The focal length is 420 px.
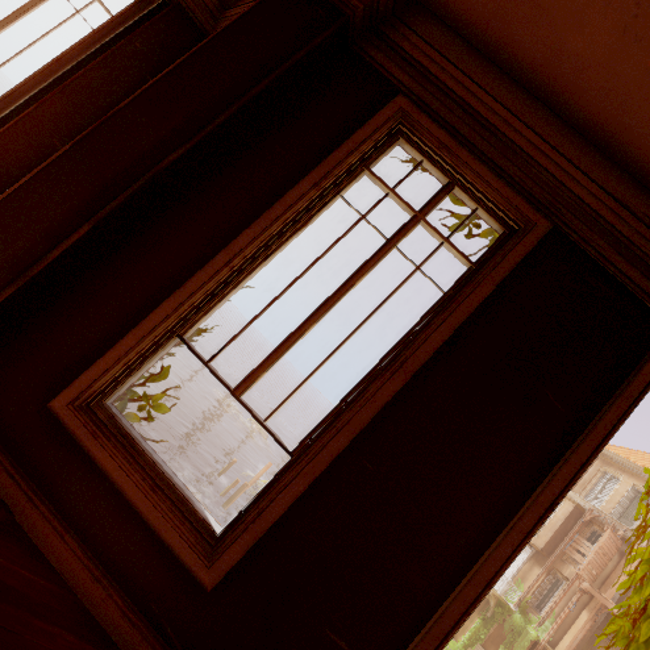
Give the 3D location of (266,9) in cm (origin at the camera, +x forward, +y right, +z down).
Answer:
(261, -36, -200)

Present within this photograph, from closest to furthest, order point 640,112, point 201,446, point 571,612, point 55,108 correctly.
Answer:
1. point 640,112
2. point 55,108
3. point 571,612
4. point 201,446

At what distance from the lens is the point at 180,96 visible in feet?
8.23

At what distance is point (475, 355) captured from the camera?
8.00ft

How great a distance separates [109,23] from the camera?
4435 mm

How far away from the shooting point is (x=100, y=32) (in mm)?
4436

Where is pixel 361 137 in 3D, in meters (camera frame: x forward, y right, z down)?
(2.65, 0.24, -1.21)

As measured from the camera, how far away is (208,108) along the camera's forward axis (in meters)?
2.49

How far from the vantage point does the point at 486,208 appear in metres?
2.67

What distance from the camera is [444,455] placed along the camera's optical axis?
92.5 inches

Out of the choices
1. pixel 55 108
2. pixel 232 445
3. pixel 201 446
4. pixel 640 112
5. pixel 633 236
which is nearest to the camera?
pixel 640 112

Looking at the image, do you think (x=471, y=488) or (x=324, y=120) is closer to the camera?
(x=471, y=488)

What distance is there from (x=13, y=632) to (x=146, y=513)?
2.04 ft

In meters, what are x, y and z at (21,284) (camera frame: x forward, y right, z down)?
(2.35, -1.62, -0.22)

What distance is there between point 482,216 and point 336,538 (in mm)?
2160

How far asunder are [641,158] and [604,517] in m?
31.9

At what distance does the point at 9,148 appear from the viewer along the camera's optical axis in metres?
4.17

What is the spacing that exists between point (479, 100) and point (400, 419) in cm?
207

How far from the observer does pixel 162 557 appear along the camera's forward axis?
2.30 meters

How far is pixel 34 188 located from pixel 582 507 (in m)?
34.1

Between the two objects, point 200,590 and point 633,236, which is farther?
point 633,236

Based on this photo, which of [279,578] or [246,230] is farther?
[246,230]

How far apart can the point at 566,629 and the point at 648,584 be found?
94.7 feet
